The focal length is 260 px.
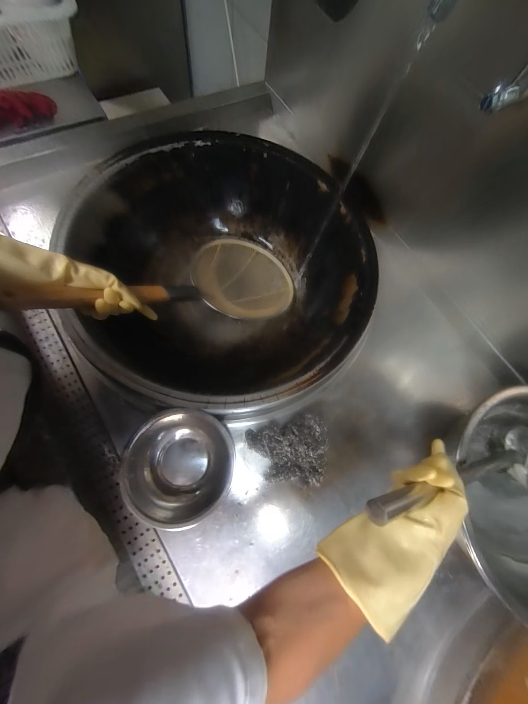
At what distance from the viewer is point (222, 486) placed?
0.460 m

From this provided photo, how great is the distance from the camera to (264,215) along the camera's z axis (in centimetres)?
80.9

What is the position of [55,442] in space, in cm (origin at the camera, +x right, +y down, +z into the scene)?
(-38.4, 16.6, 47.7)

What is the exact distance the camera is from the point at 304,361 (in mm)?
602

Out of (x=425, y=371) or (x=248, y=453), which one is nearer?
(x=248, y=453)

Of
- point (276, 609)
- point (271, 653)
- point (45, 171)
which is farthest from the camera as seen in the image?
point (45, 171)

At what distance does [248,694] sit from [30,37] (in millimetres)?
1191

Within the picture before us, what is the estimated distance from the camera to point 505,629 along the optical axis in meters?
0.443

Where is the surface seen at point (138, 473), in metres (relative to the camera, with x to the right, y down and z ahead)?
(-0.213, 0.206, 0.442)

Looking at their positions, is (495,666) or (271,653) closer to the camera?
(271,653)

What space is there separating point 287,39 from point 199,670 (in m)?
1.250

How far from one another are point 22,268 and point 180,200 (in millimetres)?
511

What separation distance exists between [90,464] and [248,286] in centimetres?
58.3

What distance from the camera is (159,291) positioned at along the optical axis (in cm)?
54.3

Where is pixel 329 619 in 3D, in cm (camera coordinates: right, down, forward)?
(5.9, 24.3, 23.5)

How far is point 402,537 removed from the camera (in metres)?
0.288

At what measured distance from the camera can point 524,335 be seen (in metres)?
0.701

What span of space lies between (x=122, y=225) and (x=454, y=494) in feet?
2.887

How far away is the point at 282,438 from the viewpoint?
50.1cm

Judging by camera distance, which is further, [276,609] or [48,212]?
[48,212]

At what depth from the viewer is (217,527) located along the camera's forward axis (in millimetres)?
484

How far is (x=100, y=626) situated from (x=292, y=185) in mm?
910

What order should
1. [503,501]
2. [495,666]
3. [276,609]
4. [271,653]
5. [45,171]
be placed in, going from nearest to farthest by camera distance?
[271,653]
[276,609]
[495,666]
[503,501]
[45,171]
